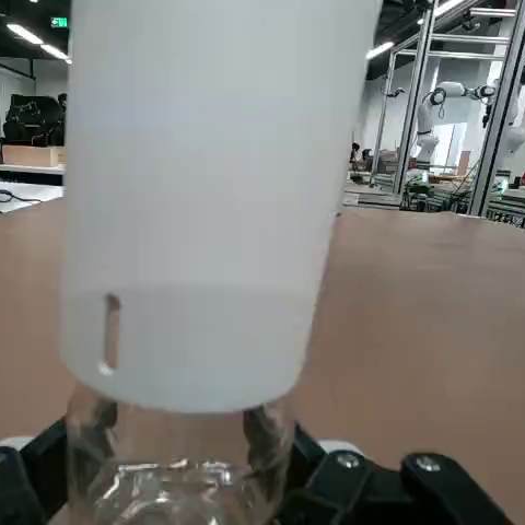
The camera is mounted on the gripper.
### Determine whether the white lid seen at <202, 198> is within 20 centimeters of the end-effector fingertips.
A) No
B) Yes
B) Yes

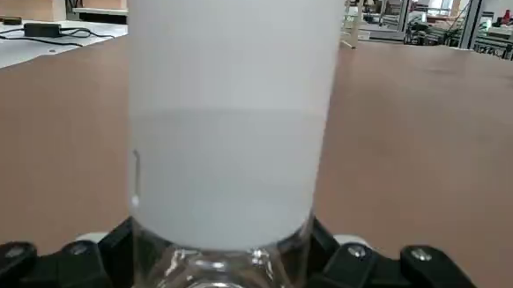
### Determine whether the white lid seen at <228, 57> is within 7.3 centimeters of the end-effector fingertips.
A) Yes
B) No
B) No

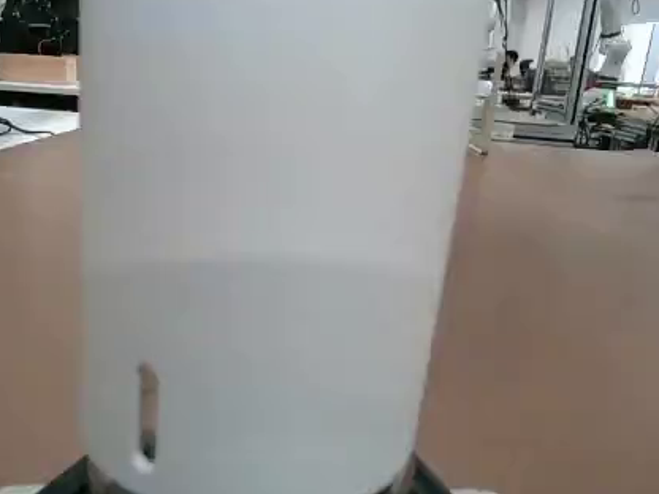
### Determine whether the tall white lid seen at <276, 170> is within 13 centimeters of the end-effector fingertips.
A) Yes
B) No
A) Yes

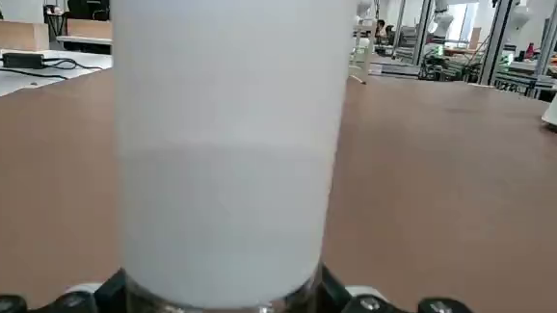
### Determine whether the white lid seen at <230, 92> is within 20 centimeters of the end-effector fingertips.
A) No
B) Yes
B) Yes

